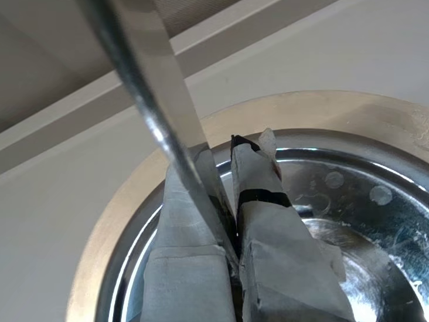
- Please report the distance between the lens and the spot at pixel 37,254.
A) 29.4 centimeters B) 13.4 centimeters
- A)
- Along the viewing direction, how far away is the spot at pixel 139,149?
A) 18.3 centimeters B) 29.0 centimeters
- B)
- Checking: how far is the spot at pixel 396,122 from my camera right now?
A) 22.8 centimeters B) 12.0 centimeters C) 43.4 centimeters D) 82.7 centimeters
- A)
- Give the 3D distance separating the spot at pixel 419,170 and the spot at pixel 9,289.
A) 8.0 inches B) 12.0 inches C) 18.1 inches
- B)
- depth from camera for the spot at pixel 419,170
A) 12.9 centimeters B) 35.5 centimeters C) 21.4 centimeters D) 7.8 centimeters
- C)
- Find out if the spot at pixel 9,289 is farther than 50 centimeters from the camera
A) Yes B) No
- B)
